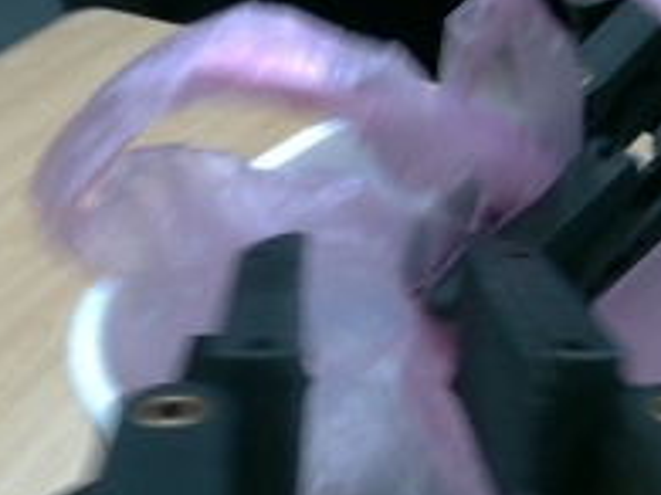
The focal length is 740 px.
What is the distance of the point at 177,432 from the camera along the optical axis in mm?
69

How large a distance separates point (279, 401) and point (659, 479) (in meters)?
0.038

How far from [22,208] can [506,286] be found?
391 mm

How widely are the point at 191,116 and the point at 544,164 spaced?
1.303 feet

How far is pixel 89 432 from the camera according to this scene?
0.307 metres

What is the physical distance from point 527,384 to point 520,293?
0.016m

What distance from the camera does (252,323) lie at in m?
0.085

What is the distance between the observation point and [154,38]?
0.587 meters

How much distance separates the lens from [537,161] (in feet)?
0.410

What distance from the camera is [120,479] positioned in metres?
0.062

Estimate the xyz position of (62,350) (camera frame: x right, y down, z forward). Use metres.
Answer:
(-0.126, 0.049, 0.342)

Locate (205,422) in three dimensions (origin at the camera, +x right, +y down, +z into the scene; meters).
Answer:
(-0.012, 0.017, 0.071)

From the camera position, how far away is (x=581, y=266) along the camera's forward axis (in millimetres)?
123

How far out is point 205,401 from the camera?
74mm

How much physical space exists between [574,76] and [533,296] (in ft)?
0.172

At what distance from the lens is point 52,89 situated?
0.532 m

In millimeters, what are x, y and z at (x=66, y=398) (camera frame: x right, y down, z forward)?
(-117, 67, 321)
